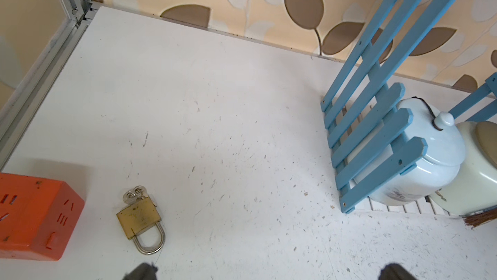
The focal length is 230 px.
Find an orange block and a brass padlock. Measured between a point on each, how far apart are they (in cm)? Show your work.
Orange block: pixel (16, 218), depth: about 19.3 cm
Brass padlock: pixel (138, 217), depth: about 26.1 cm
Gap in the image plane: about 6.6 cm
Depth gap = 26.1 - 19.3 = 6.8 cm
Distance = sqrt(gap in the image plane^2 + depth gap^2) = sqrt(6.6^2 + 6.8^2) = 9.5 cm
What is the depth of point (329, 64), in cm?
53.9
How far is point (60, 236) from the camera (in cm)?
22.6
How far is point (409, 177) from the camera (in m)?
0.283
